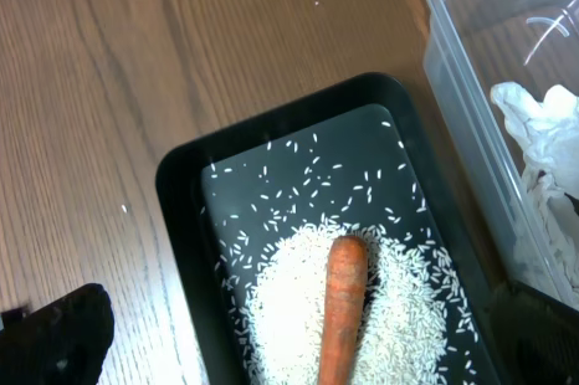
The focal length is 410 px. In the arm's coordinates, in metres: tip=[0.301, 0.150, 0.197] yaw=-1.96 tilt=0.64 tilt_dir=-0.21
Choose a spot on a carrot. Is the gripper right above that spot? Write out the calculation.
Carrot: at (348, 265)
Where the gripper would land: (329, 257)
Gap right in the image ~ 0.013 m
Gap up in the image ~ -0.005 m
Image right, in the arm's axes = (cos(yaw), sin(yaw)) = (cos(-1.96), sin(-1.96)) = (-0.379, -0.925)
Image up, in the arm's axes = (-sin(yaw), cos(yaw)) = (0.925, -0.379)
Move = gap right * image right + gap up * image up = 0.013 * (-0.379, -0.925) + (-0.005) * (0.925, -0.379) = (-0.010, -0.010) m
Target = tip + move = (0.301, 0.150) + (-0.010, -0.010) = (0.291, 0.140) m
Distance to move = sqrt((-0.010)**2 + (-0.010)**2) = 0.014 m
Lined up (within 0.02 m)? 0.014 < 0.02, so yes
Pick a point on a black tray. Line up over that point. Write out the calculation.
Black tray: at (208, 194)
Where the gripper would land: (329, 257)
Gap right in the image ~ -0.096 m
Gap up in the image ~ 0.045 m
Image right, in the arm's axes = (cos(yaw), sin(yaw)) = (cos(-1.96), sin(-1.96)) = (-0.379, -0.925)
Image up, in the arm's axes = (-sin(yaw), cos(yaw)) = (0.925, -0.379)
Move = gap right * image right + gap up * image up = -0.096 * (-0.379, -0.925) + 0.045 * (0.925, -0.379) = (0.078, 0.072) m
Target = tip + move = (0.301, 0.150) + (0.078, 0.072) = (0.379, 0.222) m
Distance to move = sqrt(0.078**2 + 0.072**2) = 0.106 m
Already lined up (within 0.02 m)? 0.106 >= 0.02, so no
